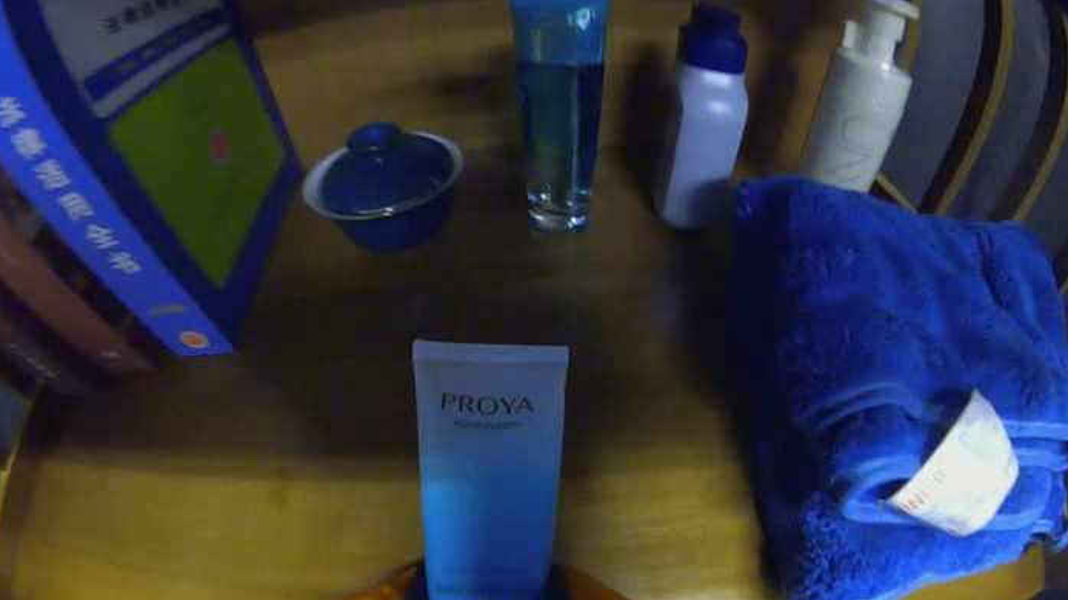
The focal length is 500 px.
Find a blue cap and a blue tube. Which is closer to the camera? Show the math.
Blue cap: pixel (557, 14), depth ≈ 13.4 cm
Blue tube: pixel (488, 383), depth ≈ 11.3 cm
Depths: 11.3 < 13.4
Closer to the camera: blue tube
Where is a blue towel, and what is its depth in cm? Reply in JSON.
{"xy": [899, 314], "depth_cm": 11.2}
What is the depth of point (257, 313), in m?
0.24
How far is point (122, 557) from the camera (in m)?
0.17
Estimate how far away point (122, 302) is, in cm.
19.2
